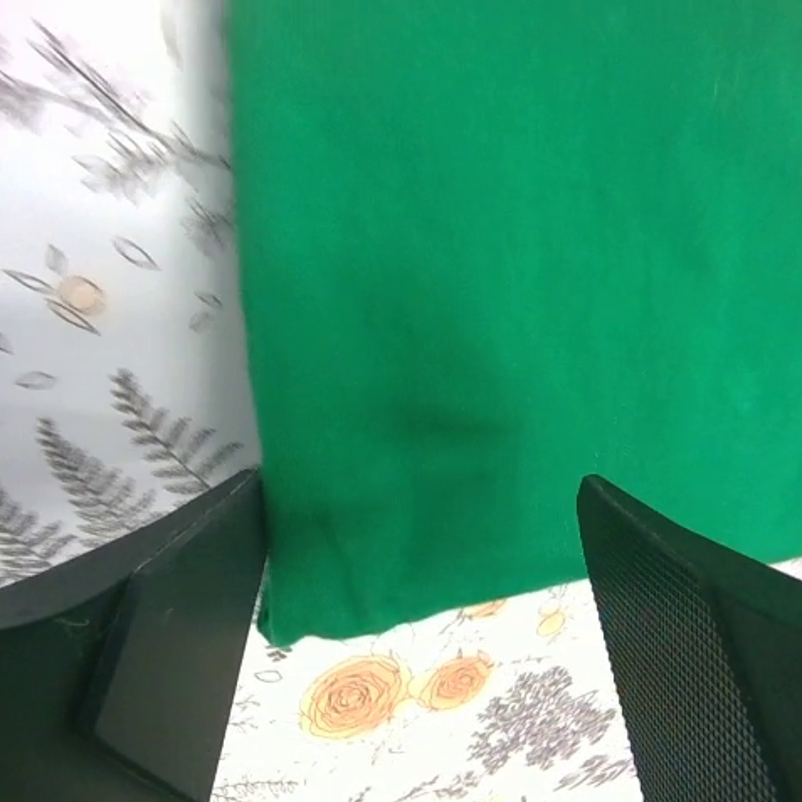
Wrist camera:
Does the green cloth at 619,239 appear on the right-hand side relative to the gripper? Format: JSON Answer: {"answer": true}
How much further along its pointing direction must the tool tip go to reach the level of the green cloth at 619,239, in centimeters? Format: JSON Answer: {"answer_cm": 6.2}
